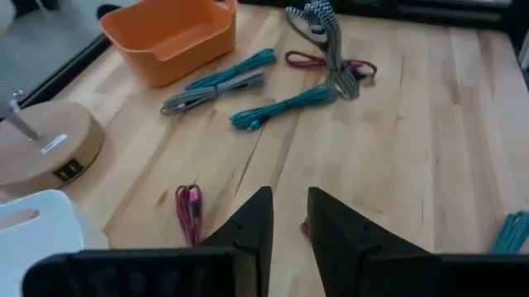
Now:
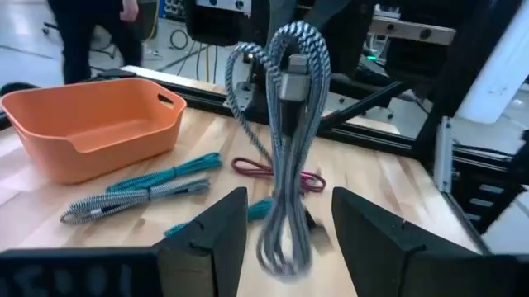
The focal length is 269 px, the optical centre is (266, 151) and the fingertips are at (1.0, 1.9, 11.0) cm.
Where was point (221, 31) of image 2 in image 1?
out of view
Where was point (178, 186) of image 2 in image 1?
[239, 81]
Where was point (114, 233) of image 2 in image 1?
[196, 120]
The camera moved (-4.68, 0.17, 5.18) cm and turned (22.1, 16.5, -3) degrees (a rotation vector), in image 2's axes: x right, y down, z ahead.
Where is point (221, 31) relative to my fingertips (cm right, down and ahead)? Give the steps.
Same point in image 1: out of view, so can't triangulate
Estimated depth ≈ 20.3 cm
Right of the camera = (x - centre x) * depth / focal length = (221 - 266) * 20.3 / 269 = -3.4 cm
Down from the camera = (y - centre y) * depth / focal length = (31 - 151) * 20.3 / 269 = -9.1 cm
From the fingertips = (right, down, depth) - fingertips = (-3.4, -9.1, 20.3) - (1.0, 1.9, 11.0) = (-4.4, -11.0, 9.3) cm
If I closed now, would that point be between the fingertips? no
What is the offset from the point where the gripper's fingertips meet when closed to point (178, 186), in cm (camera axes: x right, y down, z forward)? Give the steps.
Same point in image 1: (239, 81)
Lens distortion: small
With the camera's turn undone = (239, 81) rotated by (-22.1, -16.5, 3) degrees = (158, 182)
Shift in x = 158 - 178 = -20 px
Pixels from centre = 158 - 266 = -108 px
Depth = (focal length * move right - pixels from centre * move ahead) / shift = (269 * (-4.68) - (-108) * 5.18) / (-20) = (-1258.92 - (-559.44)) / (-20) = -699.48 / (-20) = 35.0 cm
Right of the camera = (x - centre x) * depth / focal length = (178 - 266) * 35.0 / 269 = -11.4 cm
Down from the camera = (y - centre y) * depth / focal length = (186 - 151) * 35.0 / 269 = 4.6 cm
From the fingertips = (right, down, depth) - fingertips = (-11.4, 4.6, 35.0) - (1.0, 1.9, 11.0) = (-12.4, 2.7, 24.0) cm
If I closed now, would that point be between the fingertips? no
